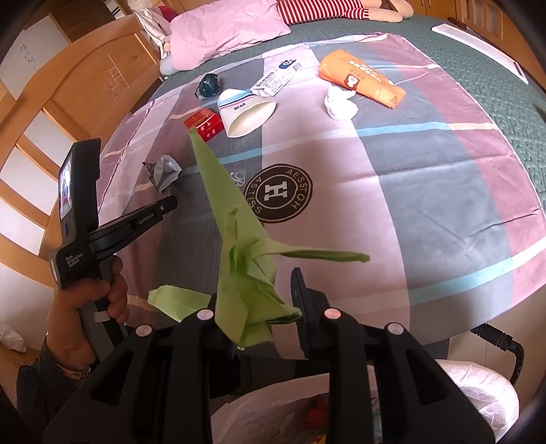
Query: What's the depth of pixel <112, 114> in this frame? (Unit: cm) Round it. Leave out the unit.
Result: 54
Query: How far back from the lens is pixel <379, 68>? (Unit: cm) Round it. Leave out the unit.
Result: 30
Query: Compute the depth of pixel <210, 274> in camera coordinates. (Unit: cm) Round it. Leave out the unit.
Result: 22
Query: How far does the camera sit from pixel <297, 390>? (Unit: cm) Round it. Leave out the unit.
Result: 10
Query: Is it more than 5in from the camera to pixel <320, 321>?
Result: nope
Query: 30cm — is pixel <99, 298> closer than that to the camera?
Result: yep
